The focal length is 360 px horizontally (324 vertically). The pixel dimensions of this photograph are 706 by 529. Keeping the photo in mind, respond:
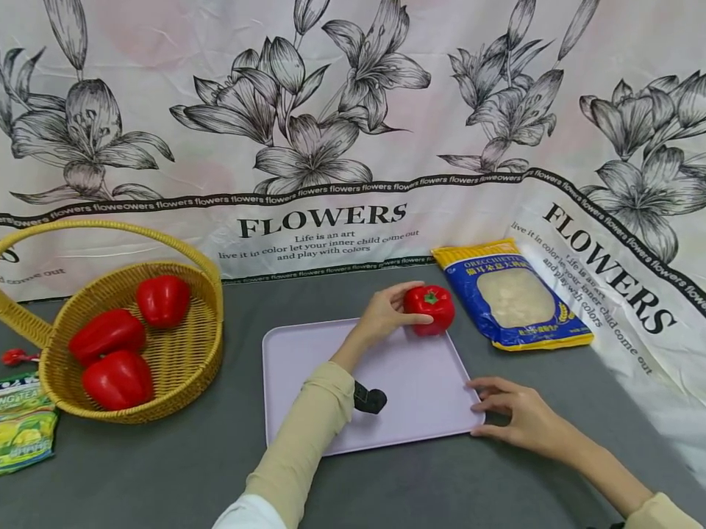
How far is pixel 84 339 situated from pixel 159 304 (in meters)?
0.106

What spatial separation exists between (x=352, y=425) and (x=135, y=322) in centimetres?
35.1

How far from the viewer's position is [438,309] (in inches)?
21.67

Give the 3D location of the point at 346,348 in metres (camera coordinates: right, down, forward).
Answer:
(-0.008, 0.121, 0.461)

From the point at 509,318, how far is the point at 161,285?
1.900ft

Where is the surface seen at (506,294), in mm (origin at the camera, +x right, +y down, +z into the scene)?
(280, 60, 663)

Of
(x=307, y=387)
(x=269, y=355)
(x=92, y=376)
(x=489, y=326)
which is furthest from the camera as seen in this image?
(x=489, y=326)

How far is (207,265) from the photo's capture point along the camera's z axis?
16.66 inches

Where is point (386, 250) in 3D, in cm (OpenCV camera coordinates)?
(6.8, -3.0, 72.5)

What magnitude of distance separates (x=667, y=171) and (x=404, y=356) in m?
0.473

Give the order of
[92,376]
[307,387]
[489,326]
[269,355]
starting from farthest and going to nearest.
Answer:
[489,326], [269,355], [92,376], [307,387]

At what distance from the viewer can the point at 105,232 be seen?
54.1 centimetres

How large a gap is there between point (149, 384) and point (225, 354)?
113 mm

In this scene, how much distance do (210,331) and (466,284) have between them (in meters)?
0.459

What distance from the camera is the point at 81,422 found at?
46.8cm

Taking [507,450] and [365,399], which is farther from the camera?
[507,450]

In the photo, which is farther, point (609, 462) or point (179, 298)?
point (179, 298)

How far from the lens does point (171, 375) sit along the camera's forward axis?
1.694ft

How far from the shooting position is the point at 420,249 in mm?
750

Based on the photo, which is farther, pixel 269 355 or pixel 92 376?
pixel 269 355

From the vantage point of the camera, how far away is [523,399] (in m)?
0.454

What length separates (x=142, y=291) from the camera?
21.34 inches

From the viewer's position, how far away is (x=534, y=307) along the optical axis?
64.1cm
